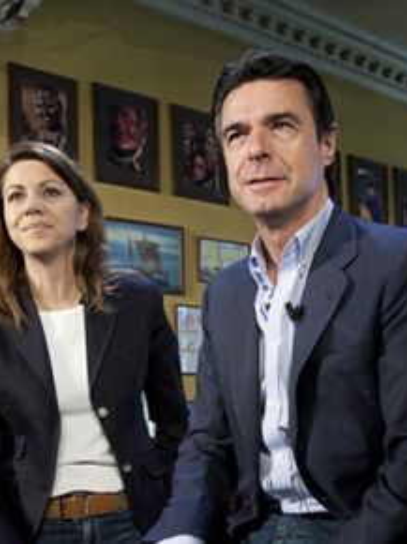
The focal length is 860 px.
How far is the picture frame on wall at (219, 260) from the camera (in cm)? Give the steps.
Edge pixels: (197, 252), (248, 252)
Physical span ~ 34.7 cm
Span in the image = 248 - 197 = 51 px
Depth = focal length * physical span / span in the image = 860 * 34.7 / 51 = 585.1 cm
